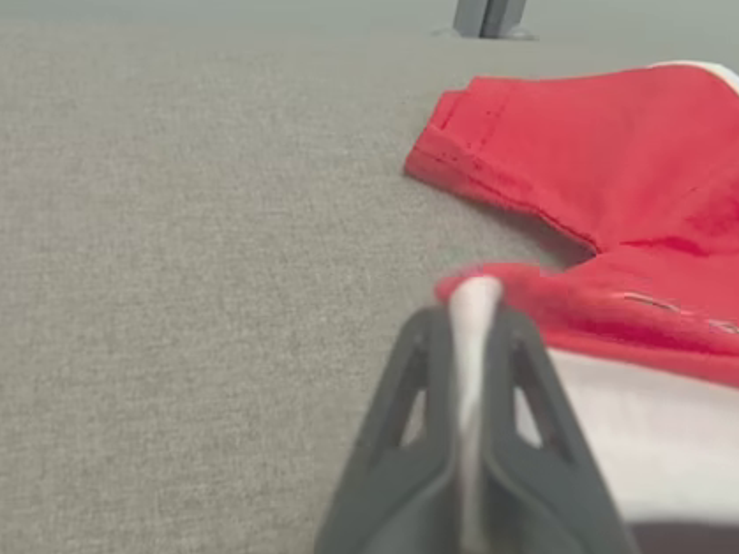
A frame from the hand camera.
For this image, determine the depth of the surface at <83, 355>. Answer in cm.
approximately 25.3 cm

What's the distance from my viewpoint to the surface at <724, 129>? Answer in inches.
approximately 14.3 in

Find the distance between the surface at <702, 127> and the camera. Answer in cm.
approximately 36.2 cm

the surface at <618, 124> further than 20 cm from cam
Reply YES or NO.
YES

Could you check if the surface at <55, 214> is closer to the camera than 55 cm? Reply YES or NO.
YES

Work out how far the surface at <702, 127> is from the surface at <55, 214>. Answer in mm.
approximately 258 mm

